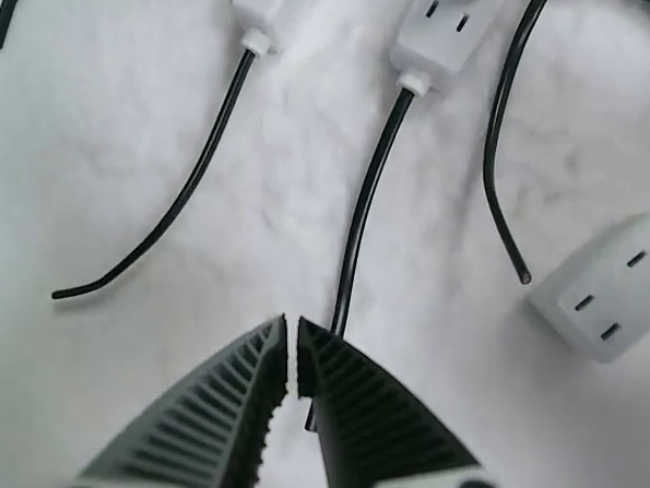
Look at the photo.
- how much farther is the surface at [91, 87] compared to the surface at [464, 45]
Answer in cm.
- 2.8 cm.
- Of the two, the white two-prong plug at [442, 28] and the surface at [102, 67], which one is farther back?
- The farther one is the surface at [102, 67].
- From the camera, how far is the surface at [250, 22]? Answer in cm.
- Approximately 16.4 cm.
- What distance separates the tabletop at [99, 176] from the camera? Answer in cm.
- It's about 18.8 cm away.
- What distance is the surface at [618, 119] from the camera at? Answer in cm.
- Looks like 17.2 cm.
- Work out how far the surface at [566, 192] is from the camera's viewpoint. Answer in cm.
- Somewhere near 17.3 cm.
- how far between the white two-prong plug at [442, 28] and the tabletop at [99, 176]
Answer in cm.
- About 13.5 cm apart.
